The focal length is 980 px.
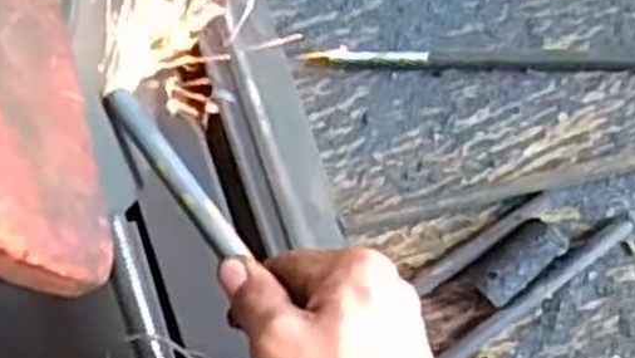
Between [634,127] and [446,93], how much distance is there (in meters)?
0.116

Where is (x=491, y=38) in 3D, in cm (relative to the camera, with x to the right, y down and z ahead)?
(10.6, -8.6, 60.2)

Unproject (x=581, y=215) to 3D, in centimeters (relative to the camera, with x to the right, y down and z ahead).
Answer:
(15.6, 2.1, 56.7)

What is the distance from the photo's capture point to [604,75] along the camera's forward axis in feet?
1.897

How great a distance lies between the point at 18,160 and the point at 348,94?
0.339 metres

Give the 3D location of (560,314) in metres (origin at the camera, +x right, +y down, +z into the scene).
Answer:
(0.142, 0.079, 0.562)

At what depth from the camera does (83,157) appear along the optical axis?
13.23 inches

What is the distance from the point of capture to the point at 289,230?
548 millimetres

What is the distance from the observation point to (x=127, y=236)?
1.745 feet

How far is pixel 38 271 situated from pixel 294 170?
0.891ft

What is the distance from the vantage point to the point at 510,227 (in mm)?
567

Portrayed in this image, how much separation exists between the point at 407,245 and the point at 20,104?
12.71 inches

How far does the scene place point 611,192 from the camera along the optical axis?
564 mm

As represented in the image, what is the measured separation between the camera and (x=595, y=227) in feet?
1.851

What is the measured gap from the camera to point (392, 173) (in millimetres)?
604

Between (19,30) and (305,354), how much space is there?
145mm

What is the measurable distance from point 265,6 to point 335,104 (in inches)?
3.06

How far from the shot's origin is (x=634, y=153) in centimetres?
56.2
